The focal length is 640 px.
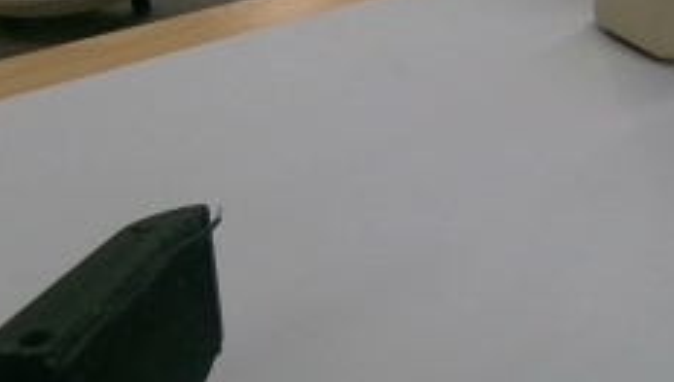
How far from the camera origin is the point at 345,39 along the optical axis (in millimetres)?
418

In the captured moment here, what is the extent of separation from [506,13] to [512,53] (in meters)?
0.060

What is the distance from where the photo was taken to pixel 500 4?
44.5 centimetres

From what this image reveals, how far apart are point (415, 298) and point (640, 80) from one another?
0.704 feet

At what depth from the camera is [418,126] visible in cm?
33.8

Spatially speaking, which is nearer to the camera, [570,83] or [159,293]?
[159,293]

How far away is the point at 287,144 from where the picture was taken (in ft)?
1.099

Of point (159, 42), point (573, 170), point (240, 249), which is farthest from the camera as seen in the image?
point (159, 42)

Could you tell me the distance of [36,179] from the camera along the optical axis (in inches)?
12.91

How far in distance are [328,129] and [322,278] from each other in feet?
0.345

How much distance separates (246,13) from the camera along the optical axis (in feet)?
1.645

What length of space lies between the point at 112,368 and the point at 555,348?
7.46 inches

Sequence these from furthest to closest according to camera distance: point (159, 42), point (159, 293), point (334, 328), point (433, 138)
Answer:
point (159, 42) → point (433, 138) → point (334, 328) → point (159, 293)

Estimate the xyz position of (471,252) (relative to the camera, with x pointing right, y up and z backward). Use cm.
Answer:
(5.7, -2.6, -26.5)

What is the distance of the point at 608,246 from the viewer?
0.260 m

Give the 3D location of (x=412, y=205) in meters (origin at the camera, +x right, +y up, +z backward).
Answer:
(0.036, -0.007, -0.290)

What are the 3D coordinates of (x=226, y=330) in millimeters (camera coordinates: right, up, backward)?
(-41, -53, -247)

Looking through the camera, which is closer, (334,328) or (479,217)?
(334,328)

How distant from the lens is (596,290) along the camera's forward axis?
24.2 centimetres

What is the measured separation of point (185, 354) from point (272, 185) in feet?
0.735

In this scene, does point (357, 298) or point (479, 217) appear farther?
point (479, 217)

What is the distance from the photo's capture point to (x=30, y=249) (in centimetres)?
29.0
